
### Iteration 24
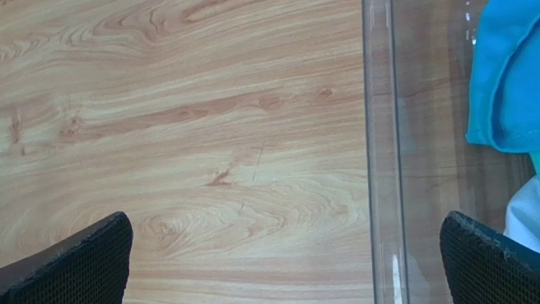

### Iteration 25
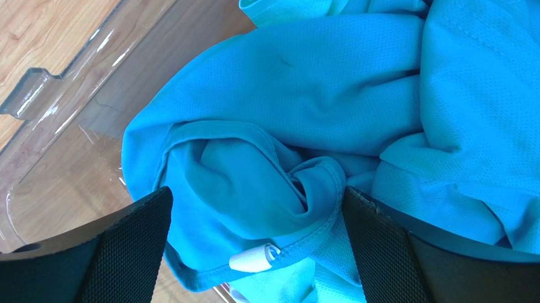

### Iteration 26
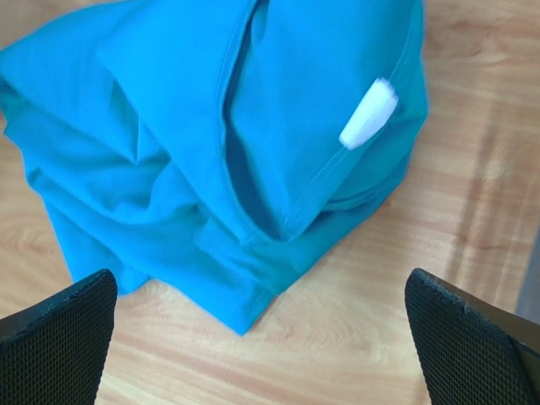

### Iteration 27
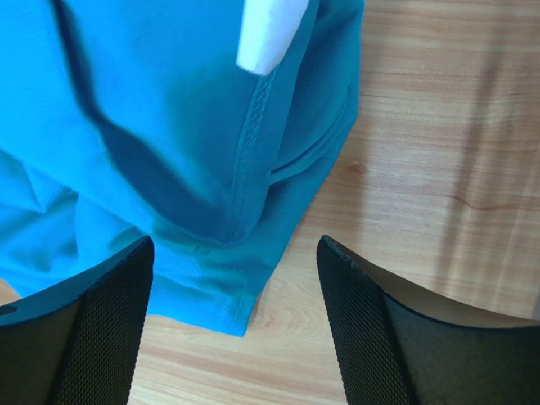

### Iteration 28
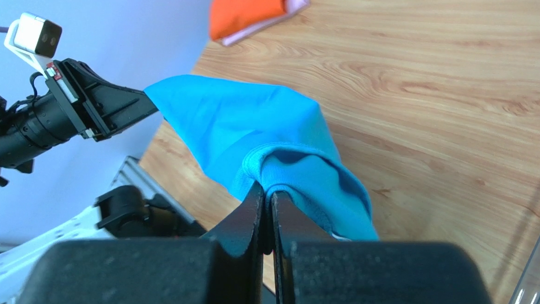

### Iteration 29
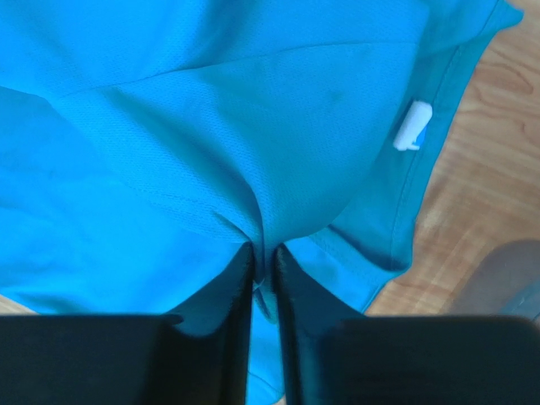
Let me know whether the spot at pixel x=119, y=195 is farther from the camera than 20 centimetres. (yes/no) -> yes
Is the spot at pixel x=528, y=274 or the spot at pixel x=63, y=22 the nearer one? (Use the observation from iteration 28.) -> spot at pixel x=528, y=274
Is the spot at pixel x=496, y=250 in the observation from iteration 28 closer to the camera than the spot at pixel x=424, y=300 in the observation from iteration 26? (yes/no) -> no
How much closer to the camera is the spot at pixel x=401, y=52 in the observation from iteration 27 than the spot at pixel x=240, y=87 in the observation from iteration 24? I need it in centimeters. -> 26.0
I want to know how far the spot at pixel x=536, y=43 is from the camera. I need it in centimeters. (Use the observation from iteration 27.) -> 16.7
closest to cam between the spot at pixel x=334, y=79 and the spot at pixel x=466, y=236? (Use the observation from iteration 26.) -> spot at pixel x=334, y=79
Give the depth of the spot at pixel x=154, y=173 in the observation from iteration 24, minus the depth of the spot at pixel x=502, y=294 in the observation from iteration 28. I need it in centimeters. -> 16.1
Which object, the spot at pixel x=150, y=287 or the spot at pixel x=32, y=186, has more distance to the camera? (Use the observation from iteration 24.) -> spot at pixel x=32, y=186
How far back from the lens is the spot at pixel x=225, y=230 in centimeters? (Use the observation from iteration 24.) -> 41.1
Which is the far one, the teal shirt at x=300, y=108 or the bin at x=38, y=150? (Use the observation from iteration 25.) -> bin
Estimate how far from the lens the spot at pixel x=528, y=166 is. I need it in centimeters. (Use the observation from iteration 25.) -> 13.2
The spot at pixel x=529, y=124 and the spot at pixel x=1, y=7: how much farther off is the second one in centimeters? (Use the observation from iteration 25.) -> 10.9
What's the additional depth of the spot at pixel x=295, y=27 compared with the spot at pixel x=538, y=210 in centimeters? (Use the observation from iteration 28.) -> 31.0
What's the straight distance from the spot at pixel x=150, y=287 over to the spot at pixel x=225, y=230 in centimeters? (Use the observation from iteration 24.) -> 8.8
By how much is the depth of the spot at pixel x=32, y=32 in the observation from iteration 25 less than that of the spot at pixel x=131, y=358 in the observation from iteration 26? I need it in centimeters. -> 9.0
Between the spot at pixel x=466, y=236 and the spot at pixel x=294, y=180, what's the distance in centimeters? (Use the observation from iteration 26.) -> 12.6
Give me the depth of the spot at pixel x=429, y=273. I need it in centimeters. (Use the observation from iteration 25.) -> 7.3
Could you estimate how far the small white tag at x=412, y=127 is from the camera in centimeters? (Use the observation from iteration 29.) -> 18.9
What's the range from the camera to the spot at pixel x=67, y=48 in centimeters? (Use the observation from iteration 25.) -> 23.8
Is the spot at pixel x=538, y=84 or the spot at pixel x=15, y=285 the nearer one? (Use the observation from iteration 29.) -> spot at pixel x=538, y=84
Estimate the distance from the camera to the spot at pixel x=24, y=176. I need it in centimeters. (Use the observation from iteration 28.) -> 67.0
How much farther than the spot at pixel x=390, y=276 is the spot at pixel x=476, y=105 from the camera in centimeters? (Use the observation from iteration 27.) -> 7.1
